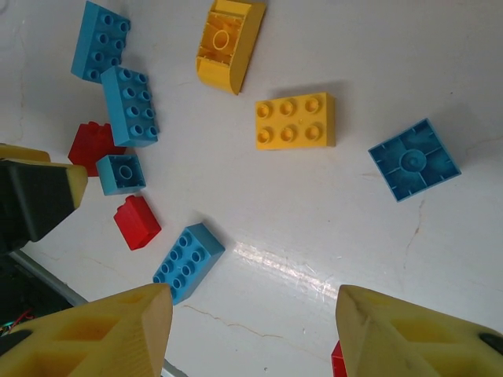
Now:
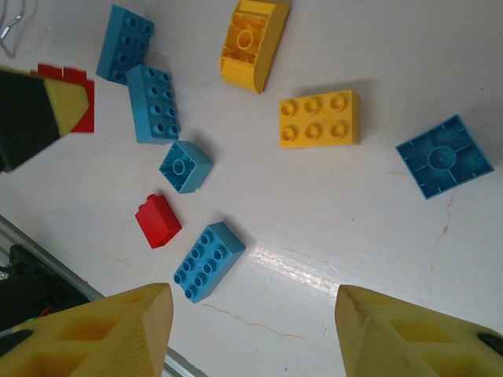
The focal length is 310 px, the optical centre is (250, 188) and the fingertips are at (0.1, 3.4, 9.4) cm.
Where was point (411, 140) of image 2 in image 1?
[383, 144]
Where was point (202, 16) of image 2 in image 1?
[178, 14]
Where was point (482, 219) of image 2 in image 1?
[452, 220]
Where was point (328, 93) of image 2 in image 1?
[302, 96]
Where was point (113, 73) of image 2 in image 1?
[88, 72]
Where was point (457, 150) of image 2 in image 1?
[427, 153]
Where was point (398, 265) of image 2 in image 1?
[373, 266]
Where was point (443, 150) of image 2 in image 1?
[414, 152]
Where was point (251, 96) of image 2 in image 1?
[228, 97]
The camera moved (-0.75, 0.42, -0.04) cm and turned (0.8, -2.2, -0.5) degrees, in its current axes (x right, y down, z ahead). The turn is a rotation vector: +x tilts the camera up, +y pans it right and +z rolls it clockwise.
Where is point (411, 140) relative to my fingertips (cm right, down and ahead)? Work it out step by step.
Same point in image 1: (383, 144)
Lens distortion: small
Without the rotation = (383, 144) rotated by (-0.8, 2.2, 0.5) degrees = (397, 149)
Parallax in x = 397 - 411 = -14 px
Pixels from centre = 397 - 250 = 147 px
Depth = (focal length * move right - pixels from centre * move ahead) / parallax = (310 * (-0.75) - 147 * (-0.04)) / (-14) = (-232.5 - (-5.88)) / (-14) = -226.62 / (-14) = 16.2 cm
Right of the camera = (x - centre x) * depth / focal length = (411 - 250) * 16.2 / 310 = 8.4 cm
Down from the camera = (y - centre y) * depth / focal length = (140 - 188) * 16.2 / 310 = -2.5 cm
Offset = (right, down, depth) - fingertips = (8.4, -2.5, 16.2) - (0.1, 3.4, 9.4) = (8.3, -5.9, 6.8) cm
Between the fingers? no
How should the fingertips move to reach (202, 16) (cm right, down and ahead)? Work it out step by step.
Same point in image 1: (178, 14)
Lens distortion: small, but the point shifts too little to triangulate reliably
Estimated depth ~ 25.7 cm
Right of the camera ~ -4.0 cm
Down from the camera ~ -14.5 cm
Offset = (right, down, depth) - fingertips = (-4.0, -14.5, 25.7) - (0.1, 3.4, 9.4) = (-4.1, -17.9, 16.3) cm
Between the fingers? no
